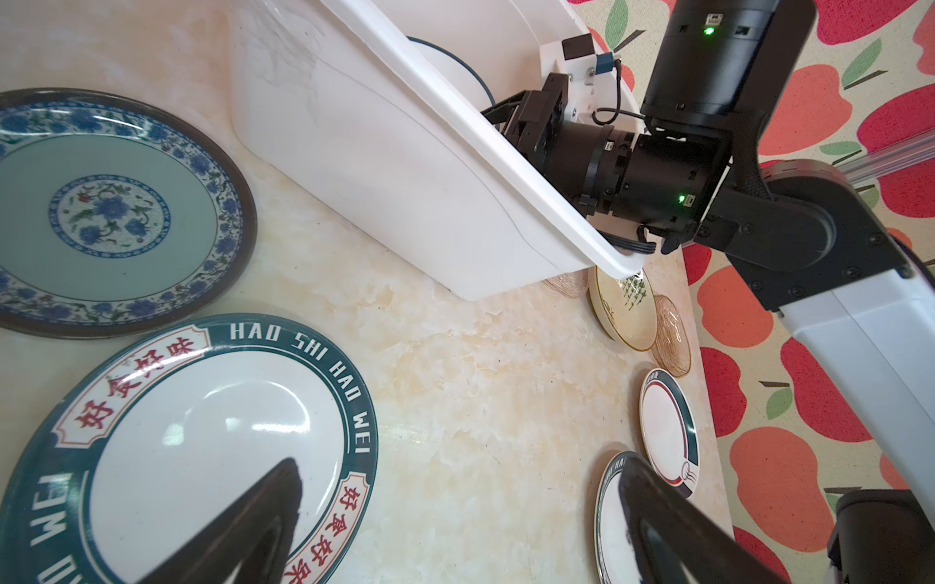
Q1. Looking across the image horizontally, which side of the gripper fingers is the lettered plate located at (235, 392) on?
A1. left

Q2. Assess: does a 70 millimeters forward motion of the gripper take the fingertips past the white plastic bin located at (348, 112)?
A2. no

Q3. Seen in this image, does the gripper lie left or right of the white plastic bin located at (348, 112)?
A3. right

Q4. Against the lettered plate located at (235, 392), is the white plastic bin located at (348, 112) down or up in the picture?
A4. up

